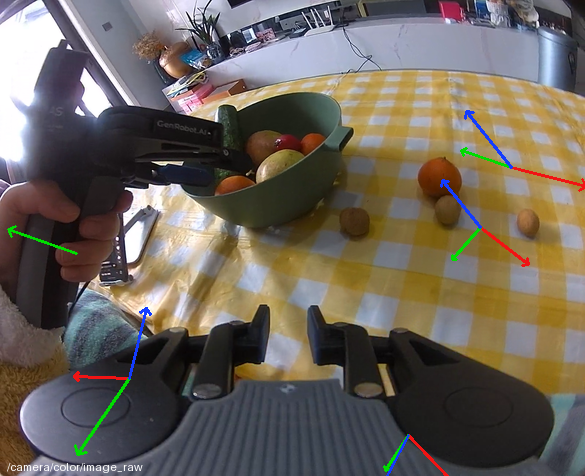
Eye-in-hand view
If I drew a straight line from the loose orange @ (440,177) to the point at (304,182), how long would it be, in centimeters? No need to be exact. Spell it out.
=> Thirteen centimetres.
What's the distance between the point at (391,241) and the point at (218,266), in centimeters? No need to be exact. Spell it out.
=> Eighteen centimetres.
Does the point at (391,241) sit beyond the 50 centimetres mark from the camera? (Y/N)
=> N.
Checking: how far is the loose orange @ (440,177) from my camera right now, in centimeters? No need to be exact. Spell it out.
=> Twenty-two centimetres.
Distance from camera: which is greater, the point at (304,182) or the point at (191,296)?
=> The point at (191,296).
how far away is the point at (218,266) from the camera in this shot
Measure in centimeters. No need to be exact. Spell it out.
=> Thirty centimetres.
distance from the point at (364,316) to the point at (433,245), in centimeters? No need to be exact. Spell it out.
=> Nine centimetres.
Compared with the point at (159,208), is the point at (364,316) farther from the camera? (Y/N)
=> N.
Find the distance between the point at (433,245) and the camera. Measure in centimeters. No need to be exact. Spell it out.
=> Twenty-two centimetres.
